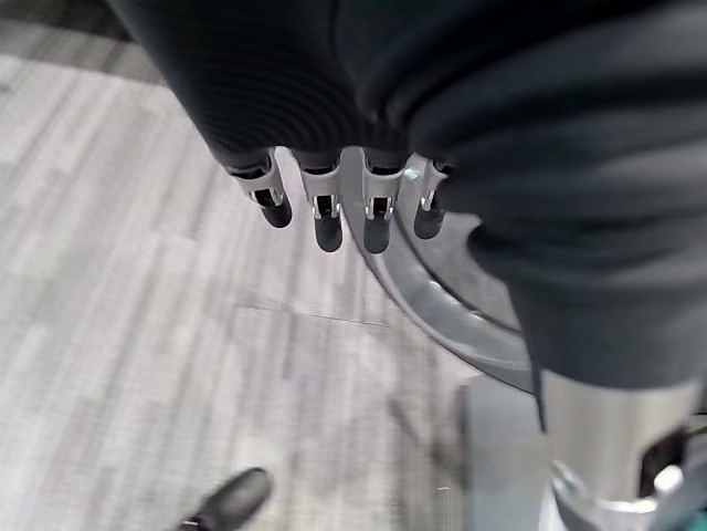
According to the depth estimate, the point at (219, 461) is 50.8 centimeters from the camera.
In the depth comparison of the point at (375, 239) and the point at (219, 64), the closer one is the point at (219, 64).
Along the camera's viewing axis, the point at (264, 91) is 7.4 centimeters out.
